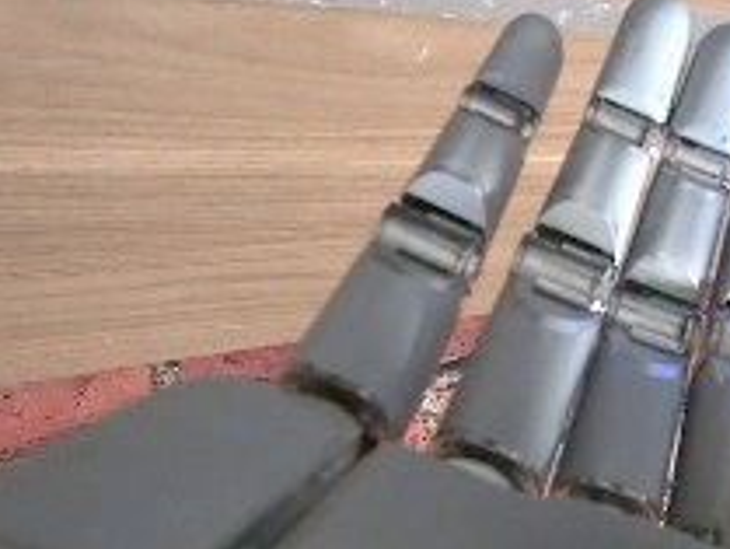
The spot at pixel [581, 61] or the spot at pixel [358, 340]: which one is nearer the camera? Answer in a sentence. -> Measured from the camera, the closer of the spot at pixel [581, 61] and the spot at pixel [358, 340] is the spot at pixel [358, 340].
Distance of the spot at pixel [595, 375] from the lens? Answer in a sentence. -> In camera coordinates, the spot at pixel [595, 375] has a depth of 0.100 m.
Please tell me the depth of the spot at pixel [249, 305] as seen from the camera. Answer in a sentence. -> From where the picture was taken, the spot at pixel [249, 305] is about 0.484 m away.
Camera distance of the spot at pixel [130, 351]? Answer in a sentence. -> The spot at pixel [130, 351] sits 0.496 m from the camera.
what is distance between the spot at pixel [595, 375] and the spot at pixel [50, 379]
Answer in a sentence. -> The Euclidean distance from the spot at pixel [595, 375] to the spot at pixel [50, 379] measures 0.443 m.
Would the spot at pixel [50, 379] be more than 0.3 m from the camera in this shot? True or false? -> true
Say how far the spot at pixel [358, 340] is from the spot at pixel [249, 305]. Answer in a sentence. -> The 3D distance between the spot at pixel [358, 340] and the spot at pixel [249, 305] comes to 0.389 m.
